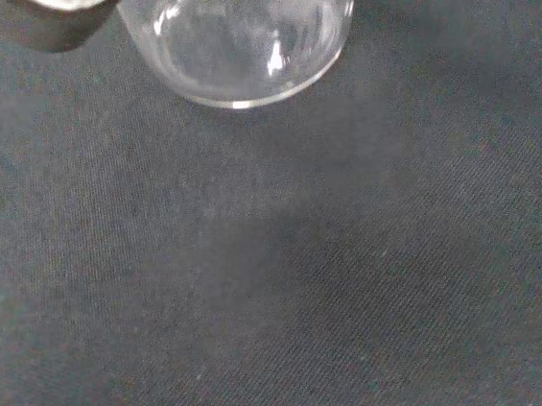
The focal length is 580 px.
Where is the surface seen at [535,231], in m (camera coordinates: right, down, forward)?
(0.062, 0.007, 0.138)

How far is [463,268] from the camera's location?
135 millimetres

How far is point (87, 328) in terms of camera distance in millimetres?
134

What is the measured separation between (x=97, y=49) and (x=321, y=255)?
3.66 inches

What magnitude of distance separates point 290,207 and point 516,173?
0.056 meters

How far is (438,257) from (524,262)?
0.019 m

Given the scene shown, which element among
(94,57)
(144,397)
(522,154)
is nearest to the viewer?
(144,397)

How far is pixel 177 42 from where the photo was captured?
159 mm

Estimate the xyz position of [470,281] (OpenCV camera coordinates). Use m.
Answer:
(0.045, 0.018, 0.133)

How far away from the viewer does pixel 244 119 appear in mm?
158

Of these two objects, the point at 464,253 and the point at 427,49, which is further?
the point at 427,49

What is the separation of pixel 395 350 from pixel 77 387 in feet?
0.227

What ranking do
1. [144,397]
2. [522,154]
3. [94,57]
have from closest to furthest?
1. [144,397]
2. [522,154]
3. [94,57]

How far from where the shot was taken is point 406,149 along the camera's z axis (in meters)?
0.150

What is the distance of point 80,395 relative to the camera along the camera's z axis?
126mm

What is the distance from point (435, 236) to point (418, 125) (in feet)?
0.105

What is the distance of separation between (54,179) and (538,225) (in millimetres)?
120

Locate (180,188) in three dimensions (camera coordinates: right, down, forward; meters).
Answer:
(-0.023, -0.004, 0.149)

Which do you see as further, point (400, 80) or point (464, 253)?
point (400, 80)

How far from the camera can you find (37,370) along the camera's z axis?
0.130 metres

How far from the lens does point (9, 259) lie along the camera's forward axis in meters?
0.143

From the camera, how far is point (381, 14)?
0.172m

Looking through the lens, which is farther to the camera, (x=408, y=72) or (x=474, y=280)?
(x=408, y=72)
